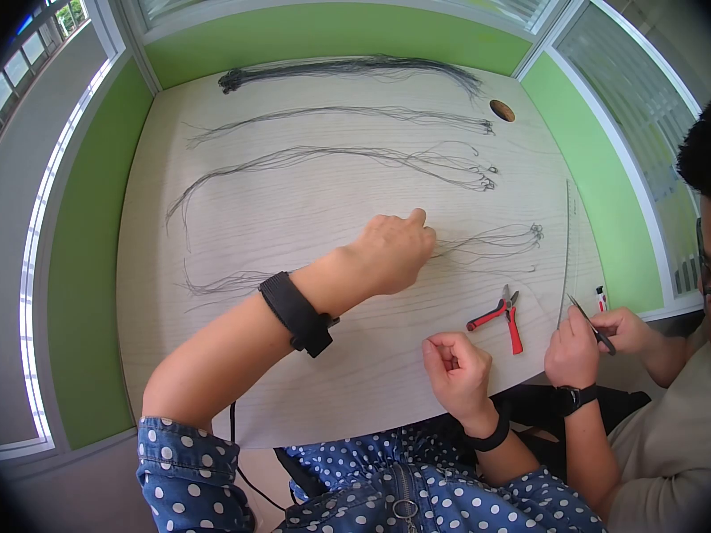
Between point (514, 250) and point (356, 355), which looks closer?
point (356, 355)

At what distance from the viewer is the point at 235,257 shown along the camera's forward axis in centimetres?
29.9

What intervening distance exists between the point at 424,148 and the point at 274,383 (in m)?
0.366

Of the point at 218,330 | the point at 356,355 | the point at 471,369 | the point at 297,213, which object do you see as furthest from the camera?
the point at 297,213

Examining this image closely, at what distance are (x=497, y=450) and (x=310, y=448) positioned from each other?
323mm

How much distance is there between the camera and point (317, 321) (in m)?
0.194

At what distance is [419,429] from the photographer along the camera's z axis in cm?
40.4

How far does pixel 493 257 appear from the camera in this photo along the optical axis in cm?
33.8

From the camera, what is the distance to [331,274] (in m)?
0.202

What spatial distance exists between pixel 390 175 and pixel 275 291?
0.767 feet

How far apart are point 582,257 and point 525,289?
168 millimetres

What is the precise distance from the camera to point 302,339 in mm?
190

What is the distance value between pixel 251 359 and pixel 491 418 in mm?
266

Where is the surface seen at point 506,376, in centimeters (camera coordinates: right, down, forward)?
(19.9, 14.7, 30.1)

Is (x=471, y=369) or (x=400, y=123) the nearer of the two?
(x=471, y=369)

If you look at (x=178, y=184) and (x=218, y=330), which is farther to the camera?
(x=178, y=184)

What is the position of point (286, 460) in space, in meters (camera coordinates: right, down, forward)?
(-0.139, 0.378, 0.422)

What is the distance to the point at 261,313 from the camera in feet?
0.590

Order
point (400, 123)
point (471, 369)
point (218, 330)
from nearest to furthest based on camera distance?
point (218, 330), point (471, 369), point (400, 123)

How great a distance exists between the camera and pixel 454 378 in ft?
0.827

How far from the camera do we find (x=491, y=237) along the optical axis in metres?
0.343

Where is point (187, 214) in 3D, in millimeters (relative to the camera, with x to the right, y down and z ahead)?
(-220, -68, 304)

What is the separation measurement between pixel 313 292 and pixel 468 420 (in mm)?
225
